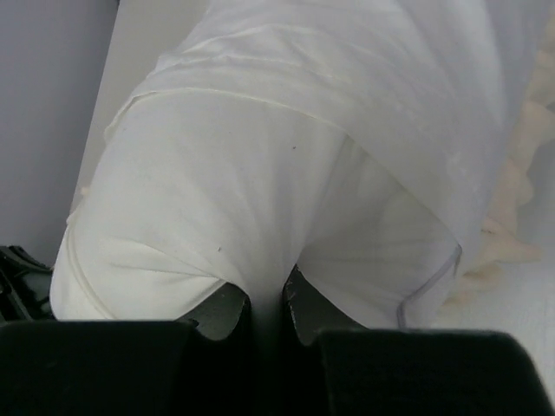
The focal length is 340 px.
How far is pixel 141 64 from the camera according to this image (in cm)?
71.6

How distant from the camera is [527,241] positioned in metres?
0.335

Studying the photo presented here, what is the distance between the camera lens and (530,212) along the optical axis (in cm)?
33.8

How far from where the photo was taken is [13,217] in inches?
28.16

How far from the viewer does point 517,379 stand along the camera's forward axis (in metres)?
0.032

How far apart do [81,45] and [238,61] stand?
87.1cm

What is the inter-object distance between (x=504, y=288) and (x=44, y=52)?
3.073 ft

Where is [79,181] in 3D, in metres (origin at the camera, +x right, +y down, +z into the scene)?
(-0.445, -0.066, 0.756)

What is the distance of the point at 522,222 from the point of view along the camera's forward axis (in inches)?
13.33

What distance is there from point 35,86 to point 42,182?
20.8cm

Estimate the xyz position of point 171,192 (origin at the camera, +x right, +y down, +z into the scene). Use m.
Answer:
(-0.034, -0.006, 0.108)

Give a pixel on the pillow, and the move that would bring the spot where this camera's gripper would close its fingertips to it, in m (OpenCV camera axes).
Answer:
[260, 191], offset (-0.002, -0.026, -0.041)

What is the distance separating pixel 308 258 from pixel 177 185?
5.2 cm

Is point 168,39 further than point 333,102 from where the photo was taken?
Yes

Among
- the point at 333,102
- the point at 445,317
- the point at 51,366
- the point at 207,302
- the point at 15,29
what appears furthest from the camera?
the point at 15,29

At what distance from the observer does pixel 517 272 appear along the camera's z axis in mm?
336

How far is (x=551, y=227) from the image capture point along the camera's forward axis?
33.0 centimetres
